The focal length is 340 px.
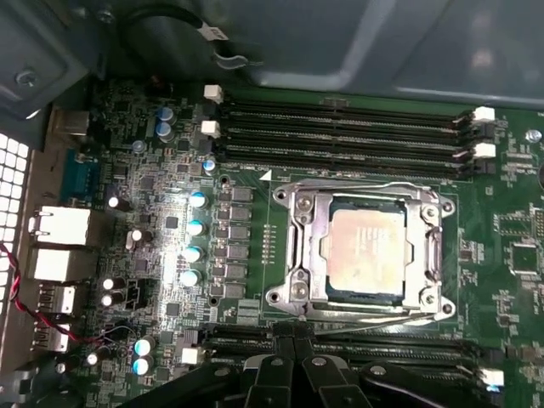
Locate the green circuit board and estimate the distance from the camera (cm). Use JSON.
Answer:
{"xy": [153, 212], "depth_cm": 18.5}

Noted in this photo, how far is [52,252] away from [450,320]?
20.5cm

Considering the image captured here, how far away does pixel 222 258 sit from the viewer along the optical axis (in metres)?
0.182

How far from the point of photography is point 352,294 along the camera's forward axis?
6.98 inches

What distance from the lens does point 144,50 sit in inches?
6.65

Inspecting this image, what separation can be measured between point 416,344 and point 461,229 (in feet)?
0.226

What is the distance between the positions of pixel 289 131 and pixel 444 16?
89mm

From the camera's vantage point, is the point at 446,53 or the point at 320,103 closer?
the point at 446,53

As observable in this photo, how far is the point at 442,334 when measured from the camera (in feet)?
0.591

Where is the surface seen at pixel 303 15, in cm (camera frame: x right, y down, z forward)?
(1.3, -8.3, 14.3)

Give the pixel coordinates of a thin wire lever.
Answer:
[374,325]

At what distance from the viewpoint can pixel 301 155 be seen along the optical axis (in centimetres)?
19.0

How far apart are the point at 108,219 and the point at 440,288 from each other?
18.4 cm

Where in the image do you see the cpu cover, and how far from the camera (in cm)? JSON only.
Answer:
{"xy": [429, 259], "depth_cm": 18.0}

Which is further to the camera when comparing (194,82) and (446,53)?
(194,82)

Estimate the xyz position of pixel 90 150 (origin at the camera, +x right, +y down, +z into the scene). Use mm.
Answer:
(-101, -32, 185)

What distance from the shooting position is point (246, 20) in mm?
149

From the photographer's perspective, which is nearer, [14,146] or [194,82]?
[14,146]

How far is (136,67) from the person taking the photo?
0.183 m

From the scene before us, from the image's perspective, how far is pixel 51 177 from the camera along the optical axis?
165 mm
